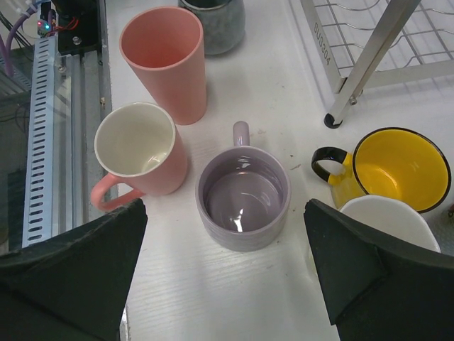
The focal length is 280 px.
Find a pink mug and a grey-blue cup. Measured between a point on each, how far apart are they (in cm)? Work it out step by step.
Pink mug: at (139, 148), depth ≈ 33.3 cm
Grey-blue cup: at (223, 17), depth ≈ 36.1 cm
Difference in the image plane ≈ 20.2 cm
Depth difference = 36.1 − 33.3 = 2.8 cm
Total distance = √(difference in the image plane² + depth difference²) = √(20.2² + 2.8²) = 20.4 cm
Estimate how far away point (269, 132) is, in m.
0.376
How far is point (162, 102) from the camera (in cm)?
33.6
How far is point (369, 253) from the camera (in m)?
0.083
